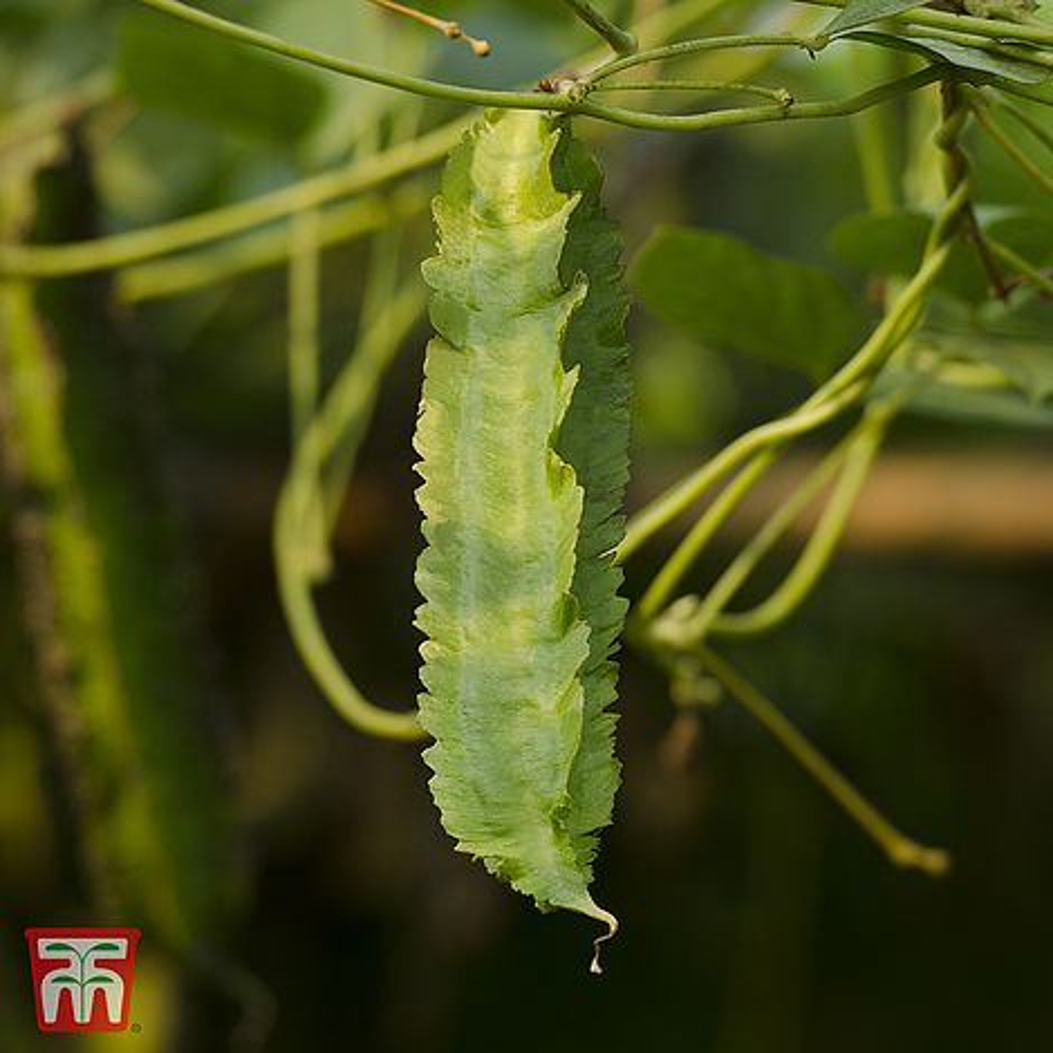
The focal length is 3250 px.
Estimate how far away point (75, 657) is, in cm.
90.9
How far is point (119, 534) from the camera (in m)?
0.917
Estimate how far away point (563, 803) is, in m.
0.588
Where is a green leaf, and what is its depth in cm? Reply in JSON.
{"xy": [744, 299], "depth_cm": 75.1}
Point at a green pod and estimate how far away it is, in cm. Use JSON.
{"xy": [523, 509], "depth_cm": 59.5}
